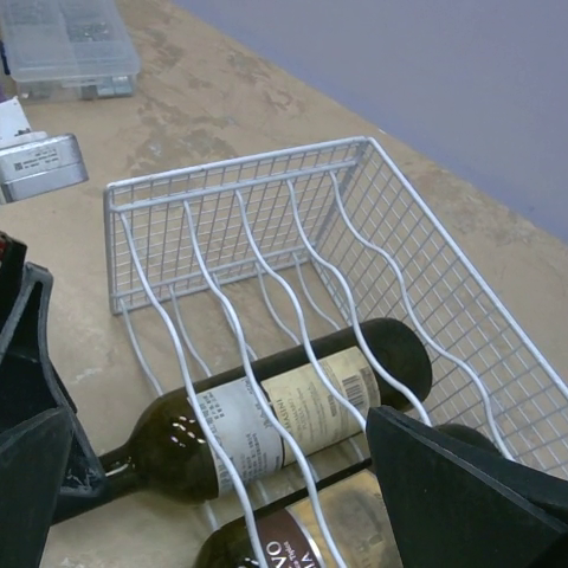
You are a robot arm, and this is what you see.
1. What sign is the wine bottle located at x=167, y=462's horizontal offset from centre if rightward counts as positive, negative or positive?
negative
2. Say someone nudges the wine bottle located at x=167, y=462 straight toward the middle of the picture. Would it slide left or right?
right
